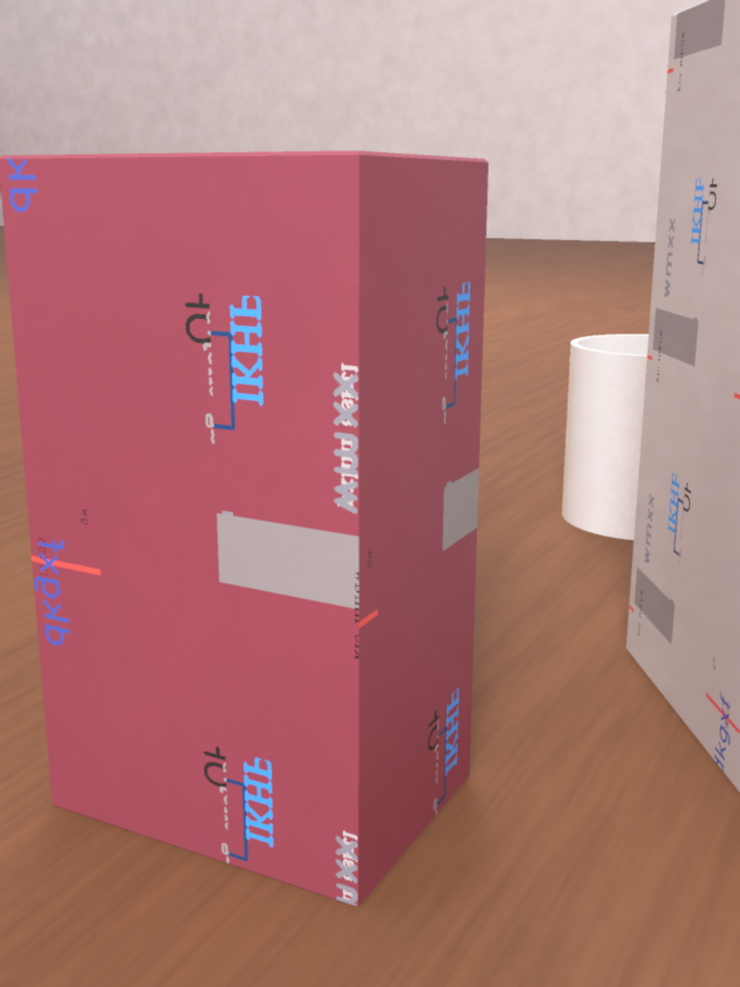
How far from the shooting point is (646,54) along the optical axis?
10.673 feet

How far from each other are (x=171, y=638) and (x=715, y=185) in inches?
7.56

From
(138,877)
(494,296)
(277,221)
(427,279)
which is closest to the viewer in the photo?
(277,221)

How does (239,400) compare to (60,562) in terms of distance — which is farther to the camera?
(60,562)

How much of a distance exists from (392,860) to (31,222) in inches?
6.72

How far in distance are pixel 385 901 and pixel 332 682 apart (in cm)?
5.6

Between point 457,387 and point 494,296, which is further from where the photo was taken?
point 494,296

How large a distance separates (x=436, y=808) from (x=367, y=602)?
80mm

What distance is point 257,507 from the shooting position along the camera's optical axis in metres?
0.24

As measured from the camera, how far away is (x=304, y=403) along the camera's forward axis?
224 mm

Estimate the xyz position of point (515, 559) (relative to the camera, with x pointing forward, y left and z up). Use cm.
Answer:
(48.6, -6.4, -2.9)

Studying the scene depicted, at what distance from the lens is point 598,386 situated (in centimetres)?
50.6

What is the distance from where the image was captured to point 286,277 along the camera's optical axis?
219mm

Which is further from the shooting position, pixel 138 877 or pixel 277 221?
pixel 138 877

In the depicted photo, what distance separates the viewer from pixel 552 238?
351.3 cm

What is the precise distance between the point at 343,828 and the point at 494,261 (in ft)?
7.54

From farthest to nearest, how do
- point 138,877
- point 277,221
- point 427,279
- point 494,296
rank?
point 494,296 → point 138,877 → point 427,279 → point 277,221

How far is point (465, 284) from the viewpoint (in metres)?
0.26

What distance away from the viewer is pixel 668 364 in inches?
13.53

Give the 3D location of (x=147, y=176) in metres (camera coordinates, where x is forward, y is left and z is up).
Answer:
(0.229, 0.046, 0.066)

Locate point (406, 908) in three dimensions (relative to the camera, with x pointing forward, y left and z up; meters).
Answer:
(0.250, -0.008, -0.095)

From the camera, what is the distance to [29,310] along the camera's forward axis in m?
0.25

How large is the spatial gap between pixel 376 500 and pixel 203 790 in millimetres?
87
